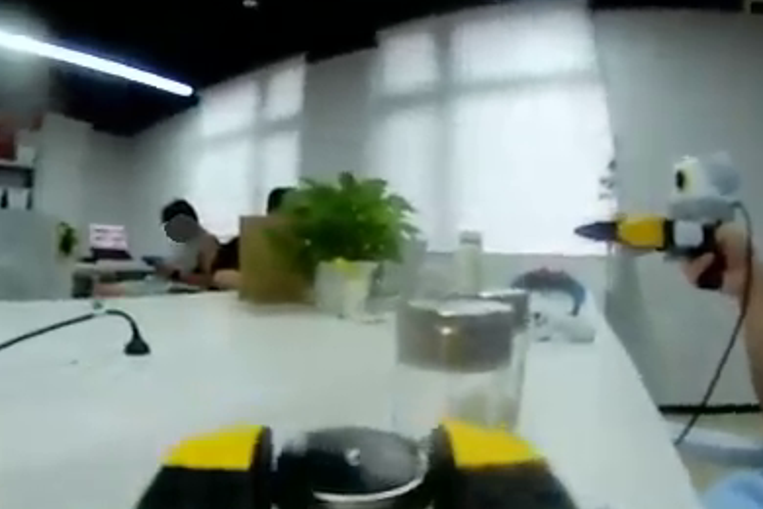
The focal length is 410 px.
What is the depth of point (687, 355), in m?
1.703
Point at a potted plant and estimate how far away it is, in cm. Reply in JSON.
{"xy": [347, 224], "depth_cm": 102.9}
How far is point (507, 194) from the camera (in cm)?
244.9
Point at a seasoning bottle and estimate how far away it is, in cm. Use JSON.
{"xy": [454, 341], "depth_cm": 16.3}
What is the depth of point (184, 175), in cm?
433.3
